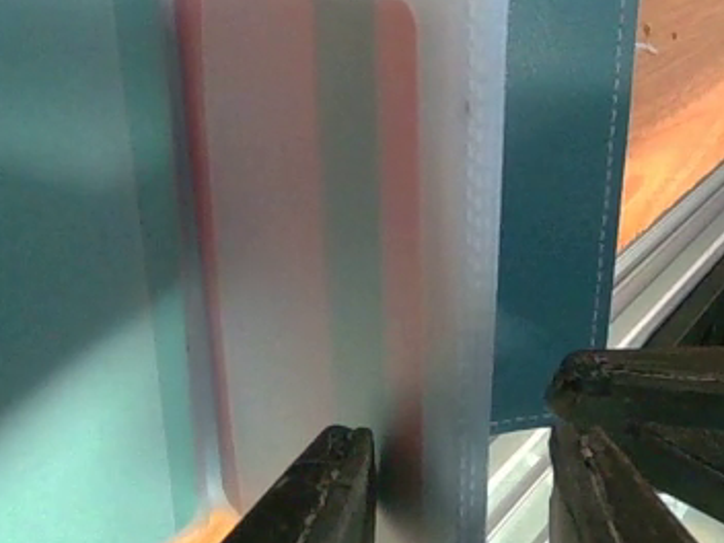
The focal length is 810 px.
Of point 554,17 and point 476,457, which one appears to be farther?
point 554,17

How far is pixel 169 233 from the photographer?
0.125 m

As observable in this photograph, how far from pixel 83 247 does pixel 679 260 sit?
25.5 cm

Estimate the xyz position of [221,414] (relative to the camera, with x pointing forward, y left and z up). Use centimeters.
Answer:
(14.0, 2.3, -2.3)

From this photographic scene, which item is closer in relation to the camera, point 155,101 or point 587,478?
point 587,478

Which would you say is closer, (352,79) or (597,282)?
(352,79)

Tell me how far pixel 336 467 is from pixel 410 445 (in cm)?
1.7

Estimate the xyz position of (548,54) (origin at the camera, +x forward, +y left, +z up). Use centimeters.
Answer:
(12.0, -2.9, 3.4)

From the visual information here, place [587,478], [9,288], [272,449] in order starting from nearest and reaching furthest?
[587,478], [9,288], [272,449]

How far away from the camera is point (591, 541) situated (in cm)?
7.2

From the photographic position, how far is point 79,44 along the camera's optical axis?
0.344 feet

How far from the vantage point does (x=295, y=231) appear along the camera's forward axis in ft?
0.353

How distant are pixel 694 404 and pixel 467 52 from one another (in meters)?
0.073

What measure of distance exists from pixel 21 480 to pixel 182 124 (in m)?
0.054

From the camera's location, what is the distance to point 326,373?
11.0cm

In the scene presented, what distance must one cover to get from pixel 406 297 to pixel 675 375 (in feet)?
0.169

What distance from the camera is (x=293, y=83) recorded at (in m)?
0.098

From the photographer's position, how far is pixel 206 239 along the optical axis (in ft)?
0.415

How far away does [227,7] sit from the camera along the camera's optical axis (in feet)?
0.340

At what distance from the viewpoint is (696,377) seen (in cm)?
11.8

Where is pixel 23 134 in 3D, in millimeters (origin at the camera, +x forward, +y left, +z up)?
(104, 42, 17)

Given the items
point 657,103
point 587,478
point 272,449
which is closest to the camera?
point 587,478
